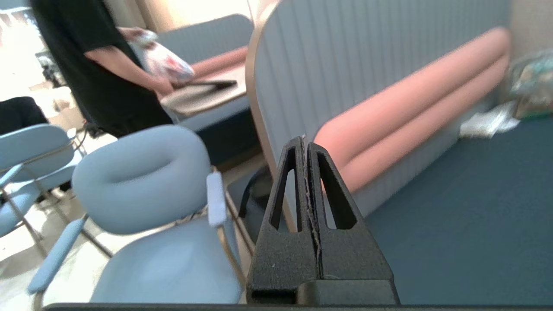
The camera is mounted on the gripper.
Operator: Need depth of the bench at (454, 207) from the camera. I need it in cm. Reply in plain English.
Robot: 77.5 cm, roughly.
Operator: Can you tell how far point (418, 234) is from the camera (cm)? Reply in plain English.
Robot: Roughly 72.6 cm from the viewpoint.
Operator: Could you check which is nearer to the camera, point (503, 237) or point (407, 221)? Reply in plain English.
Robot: Point (503, 237) is in front.
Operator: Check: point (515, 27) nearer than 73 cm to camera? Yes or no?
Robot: No.
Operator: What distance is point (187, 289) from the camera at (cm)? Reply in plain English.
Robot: Close to 88.0 cm.
